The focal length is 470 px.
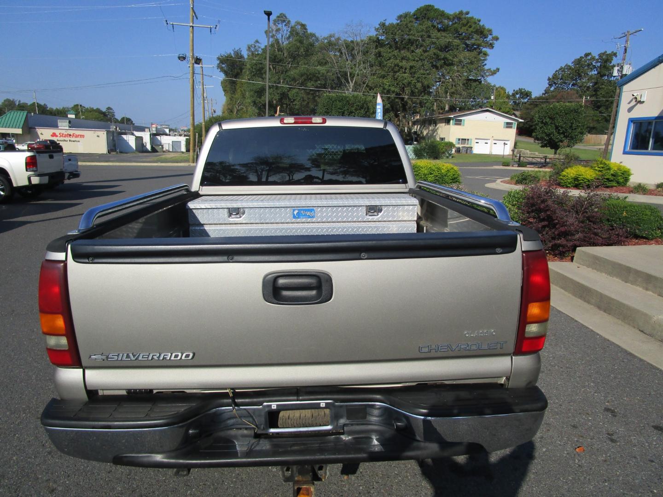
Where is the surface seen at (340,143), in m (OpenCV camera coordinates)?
(0.08, -0.95, 4.29)

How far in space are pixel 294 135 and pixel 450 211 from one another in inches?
66.2

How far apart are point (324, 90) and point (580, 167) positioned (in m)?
51.4

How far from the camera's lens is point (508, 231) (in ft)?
7.22

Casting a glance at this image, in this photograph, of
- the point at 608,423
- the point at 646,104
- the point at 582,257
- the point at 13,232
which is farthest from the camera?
the point at 646,104

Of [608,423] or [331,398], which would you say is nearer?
[331,398]

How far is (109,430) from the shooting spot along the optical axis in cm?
200

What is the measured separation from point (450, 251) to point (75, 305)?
1643 millimetres

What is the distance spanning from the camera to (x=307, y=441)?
214 centimetres

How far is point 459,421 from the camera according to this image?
2104 millimetres

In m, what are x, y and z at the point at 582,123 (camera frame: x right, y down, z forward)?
(19.93, -9.94, 37.53)

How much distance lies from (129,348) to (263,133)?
264 cm

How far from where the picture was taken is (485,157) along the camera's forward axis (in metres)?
56.8

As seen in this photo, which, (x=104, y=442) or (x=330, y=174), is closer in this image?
(x=104, y=442)

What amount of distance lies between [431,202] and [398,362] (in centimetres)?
173

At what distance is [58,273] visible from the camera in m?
2.01

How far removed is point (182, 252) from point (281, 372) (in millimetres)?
697

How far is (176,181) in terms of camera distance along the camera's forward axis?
73.4 ft

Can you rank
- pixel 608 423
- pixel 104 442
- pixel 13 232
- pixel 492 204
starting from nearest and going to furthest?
pixel 104 442, pixel 492 204, pixel 608 423, pixel 13 232

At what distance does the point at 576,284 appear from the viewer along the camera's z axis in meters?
5.88

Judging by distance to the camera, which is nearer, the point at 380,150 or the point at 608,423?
the point at 608,423

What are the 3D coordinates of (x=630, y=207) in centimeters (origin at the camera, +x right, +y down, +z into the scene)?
(481, -66, 761)

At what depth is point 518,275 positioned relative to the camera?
2.14 meters
